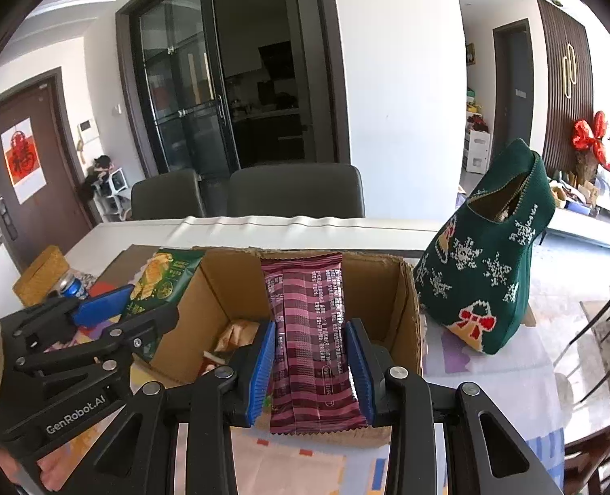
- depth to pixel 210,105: 133.3 centimeters
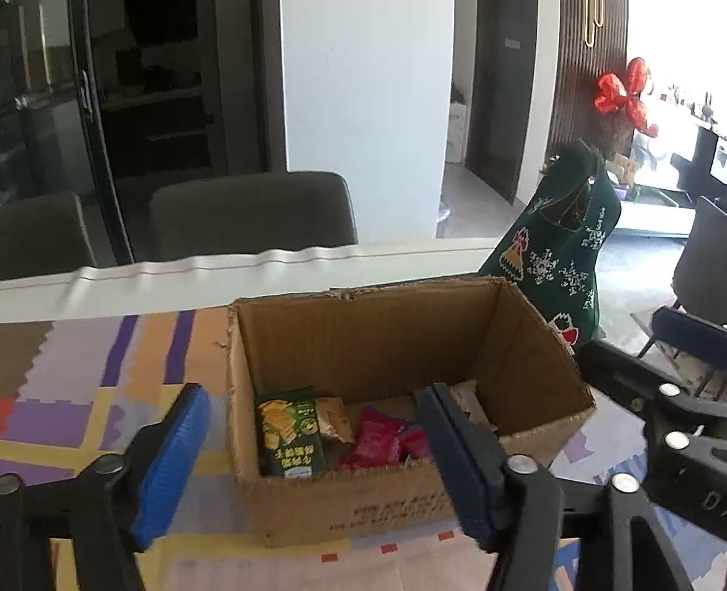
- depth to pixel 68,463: 28.0 centimeters
